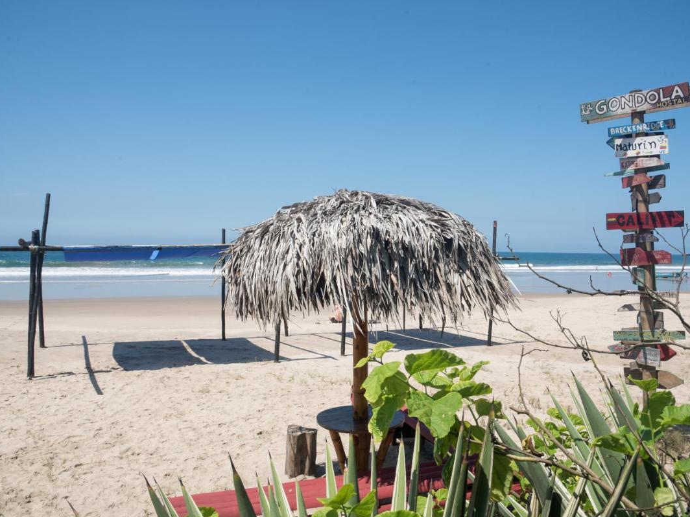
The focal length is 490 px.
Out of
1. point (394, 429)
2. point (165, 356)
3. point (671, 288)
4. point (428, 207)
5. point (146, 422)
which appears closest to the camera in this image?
point (394, 429)

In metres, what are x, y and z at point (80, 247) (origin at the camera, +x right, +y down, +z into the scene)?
(-4.60, -0.19, 8.48)

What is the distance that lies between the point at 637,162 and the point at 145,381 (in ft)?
21.7

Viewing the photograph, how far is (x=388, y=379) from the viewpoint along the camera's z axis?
1.19 metres

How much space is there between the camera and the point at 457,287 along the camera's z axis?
363cm

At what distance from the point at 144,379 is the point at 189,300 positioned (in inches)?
483

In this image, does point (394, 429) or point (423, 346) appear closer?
point (394, 429)

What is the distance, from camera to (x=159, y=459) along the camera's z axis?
14.6 ft

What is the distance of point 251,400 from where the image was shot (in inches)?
240

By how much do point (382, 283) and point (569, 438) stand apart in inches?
67.3

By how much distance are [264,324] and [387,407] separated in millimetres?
2818

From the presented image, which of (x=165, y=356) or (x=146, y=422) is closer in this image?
(x=146, y=422)

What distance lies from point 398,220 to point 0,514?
141 inches

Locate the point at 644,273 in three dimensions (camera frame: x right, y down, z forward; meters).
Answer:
(2.79, 0.14, 4.50)

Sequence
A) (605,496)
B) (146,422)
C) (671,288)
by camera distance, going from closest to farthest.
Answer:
(605,496) → (146,422) → (671,288)

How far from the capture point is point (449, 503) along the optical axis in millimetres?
1065

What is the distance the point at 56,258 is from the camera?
42049 mm

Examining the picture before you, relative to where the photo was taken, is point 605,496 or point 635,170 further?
point 635,170

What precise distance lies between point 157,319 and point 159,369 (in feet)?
21.7

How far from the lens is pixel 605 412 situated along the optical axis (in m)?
5.37

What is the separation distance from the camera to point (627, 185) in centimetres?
459

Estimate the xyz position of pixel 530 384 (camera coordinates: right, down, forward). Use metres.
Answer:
(2.57, 1.75, 6.68)

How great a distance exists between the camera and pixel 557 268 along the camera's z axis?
145 ft
